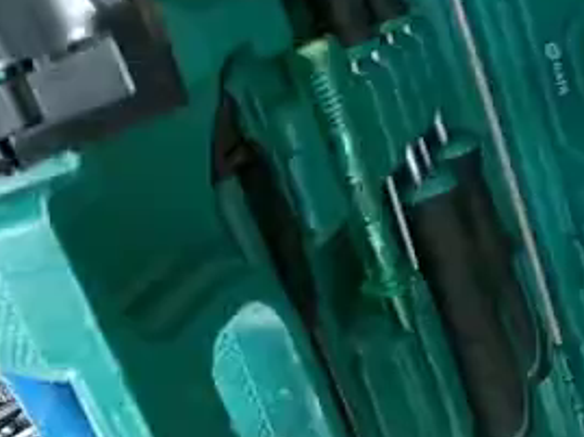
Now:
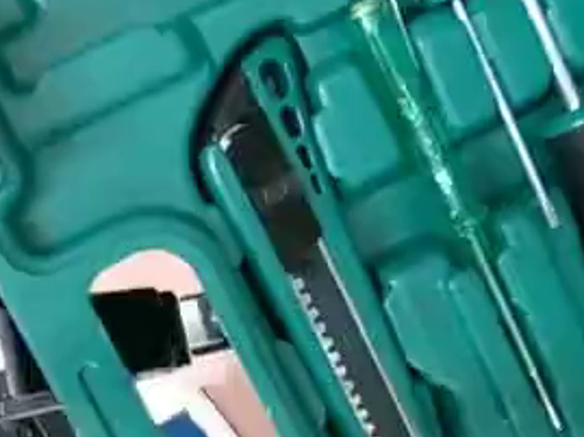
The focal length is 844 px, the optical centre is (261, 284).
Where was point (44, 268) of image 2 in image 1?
moved
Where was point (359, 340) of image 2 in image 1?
moved
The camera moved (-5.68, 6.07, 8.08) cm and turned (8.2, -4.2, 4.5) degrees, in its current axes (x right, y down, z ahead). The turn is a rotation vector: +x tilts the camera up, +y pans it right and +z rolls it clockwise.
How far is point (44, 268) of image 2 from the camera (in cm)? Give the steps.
In image 1: it moved, so can't triangulate
Estimated depth ≈ 21.4 cm
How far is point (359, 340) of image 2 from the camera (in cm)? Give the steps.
In image 1: it moved, so can't triangulate
Estimated depth ≈ 23.6 cm
